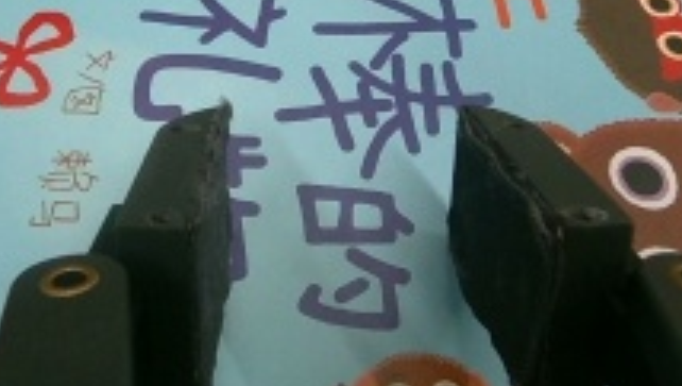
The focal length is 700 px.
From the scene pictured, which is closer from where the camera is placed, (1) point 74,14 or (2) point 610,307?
(2) point 610,307

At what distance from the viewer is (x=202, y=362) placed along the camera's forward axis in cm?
7.4

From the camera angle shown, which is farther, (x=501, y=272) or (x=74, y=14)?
(x=74, y=14)

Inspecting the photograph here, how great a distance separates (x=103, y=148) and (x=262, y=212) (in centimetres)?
3.0

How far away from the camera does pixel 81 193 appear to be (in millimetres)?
113

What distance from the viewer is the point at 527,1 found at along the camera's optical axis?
0.14 meters

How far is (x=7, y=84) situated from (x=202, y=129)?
0.06m

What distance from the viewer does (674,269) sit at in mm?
69

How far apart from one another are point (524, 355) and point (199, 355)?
34 millimetres

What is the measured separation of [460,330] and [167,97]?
6.4 cm

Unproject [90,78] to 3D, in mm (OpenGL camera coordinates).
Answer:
(-46, 21, -124)

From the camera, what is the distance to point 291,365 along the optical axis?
0.336 feet

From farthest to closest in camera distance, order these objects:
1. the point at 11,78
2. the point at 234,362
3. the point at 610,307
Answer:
the point at 11,78
the point at 234,362
the point at 610,307

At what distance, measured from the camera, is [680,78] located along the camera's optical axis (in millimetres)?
131

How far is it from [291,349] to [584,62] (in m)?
0.08

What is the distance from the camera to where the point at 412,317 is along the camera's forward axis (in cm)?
10.7

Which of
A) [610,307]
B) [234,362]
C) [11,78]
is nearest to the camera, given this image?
[610,307]

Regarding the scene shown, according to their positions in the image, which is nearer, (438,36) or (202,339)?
(202,339)

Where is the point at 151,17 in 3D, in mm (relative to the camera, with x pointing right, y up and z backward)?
(-37, 34, -131)

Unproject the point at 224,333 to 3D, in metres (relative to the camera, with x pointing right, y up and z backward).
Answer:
(-0.017, -0.021, -0.104)

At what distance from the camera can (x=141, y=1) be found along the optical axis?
0.13 m

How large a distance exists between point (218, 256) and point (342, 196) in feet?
0.12

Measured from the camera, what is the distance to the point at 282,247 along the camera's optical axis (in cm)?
11.1
